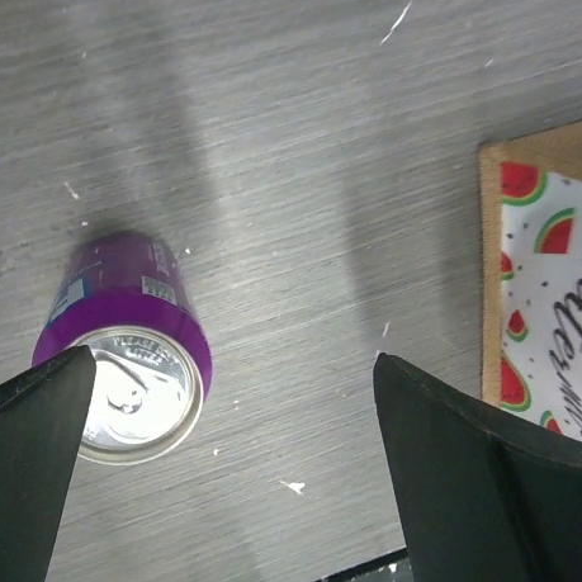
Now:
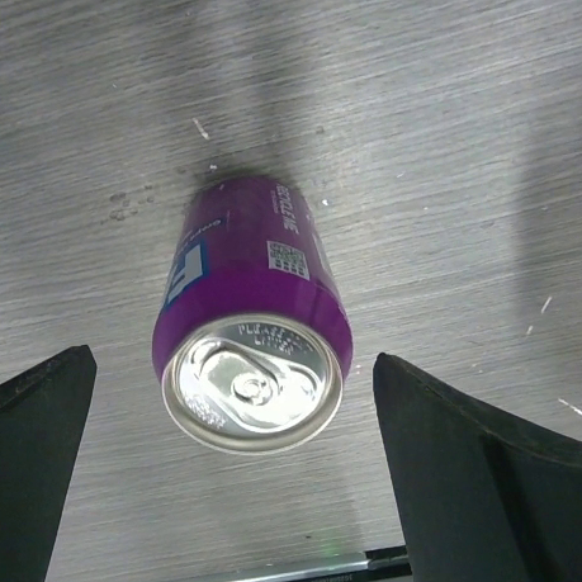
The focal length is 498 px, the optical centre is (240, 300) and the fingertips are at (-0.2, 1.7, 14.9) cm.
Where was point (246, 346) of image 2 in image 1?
[120, 357]
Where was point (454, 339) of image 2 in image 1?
[317, 367]
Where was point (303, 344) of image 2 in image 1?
[170, 356]
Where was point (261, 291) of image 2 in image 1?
[135, 307]
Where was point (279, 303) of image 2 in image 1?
[150, 319]
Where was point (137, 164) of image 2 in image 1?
[13, 223]
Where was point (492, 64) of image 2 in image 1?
[307, 135]
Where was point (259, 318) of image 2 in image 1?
[132, 331]
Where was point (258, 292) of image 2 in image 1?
[132, 308]
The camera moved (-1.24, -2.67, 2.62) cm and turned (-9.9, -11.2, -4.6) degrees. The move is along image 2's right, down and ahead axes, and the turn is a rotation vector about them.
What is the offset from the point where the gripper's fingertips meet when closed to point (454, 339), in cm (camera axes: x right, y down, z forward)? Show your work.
Match in image 1: (317, 367)
Lens distortion: small
Corrected for the turn = (317, 367) rotated by (9.9, 11.2, 4.6) degrees = (418, 292)
Disparity in y = 292 - 339 = -47 px
Pixels from centre = 292 - 300 = -8 px
Depth = (focal length * move down - pixels from centre * move ahead) / disparity = (498 * (-2.67) - (-8) * 2.62) / (-47) = (-1329.66 - (-20.96)) / (-47) = -1308.7 / (-47) = 27.8 cm
Right of the camera = (x - centre x) * depth / focal length = (454 - 240) * 27.8 / 498 = 11.9 cm
Down from the camera = (y - centre y) * depth / focal length = (339 - 300) * 27.8 / 498 = 2.2 cm
Offset = (right, down, depth) - fingertips = (11.9, 2.2, 27.8) - (-0.2, 1.7, 14.9) = (12.1, 0.5, 12.9) cm
Would the fingertips close on that exact spot? no
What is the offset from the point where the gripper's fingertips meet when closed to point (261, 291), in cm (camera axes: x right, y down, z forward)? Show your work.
Match in image 1: (135, 307)
Lens distortion: small
Corrected for the turn = (135, 307) rotated by (9.9, 11.2, 4.6) degrees = (236, 216)
Disparity in y = 216 - 291 = -75 px
Pixels from centre = 216 - 300 = -84 px
Depth = (focal length * move down - pixels from centre * move ahead) / disparity = (498 * (-2.67) - (-84) * 2.62) / (-75) = (-1329.66 - (-220.08)) / (-75) = -1109.58 / (-75) = 14.8 cm
Right of the camera = (x - centre x) * depth / focal length = (261 - 240) * 14.8 / 498 = 0.6 cm
Down from the camera = (y - centre y) * depth / focal length = (291 - 300) * 14.8 / 498 = -0.3 cm
Offset = (right, down, depth) - fingertips = (0.6, -0.3, 14.8) - (-0.2, 1.7, 14.9) = (0.8, -2.0, -0.1) cm
Would the fingertips close on that exact spot? maybe
